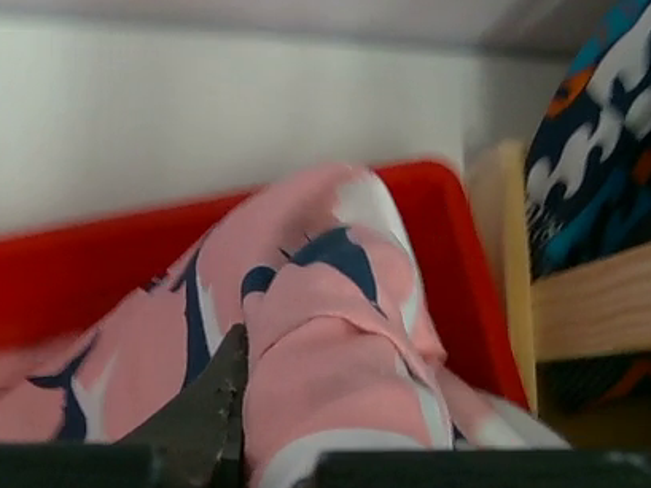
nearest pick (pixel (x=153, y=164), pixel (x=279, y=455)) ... pixel (x=279, y=455)
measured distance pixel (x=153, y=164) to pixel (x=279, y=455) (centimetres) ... 36.8
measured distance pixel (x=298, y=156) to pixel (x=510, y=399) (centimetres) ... 21.1
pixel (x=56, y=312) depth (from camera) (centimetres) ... 36.1
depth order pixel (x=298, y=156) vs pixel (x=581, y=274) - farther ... pixel (x=298, y=156)
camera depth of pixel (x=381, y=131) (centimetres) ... 45.8
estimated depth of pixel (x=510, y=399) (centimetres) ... 34.8
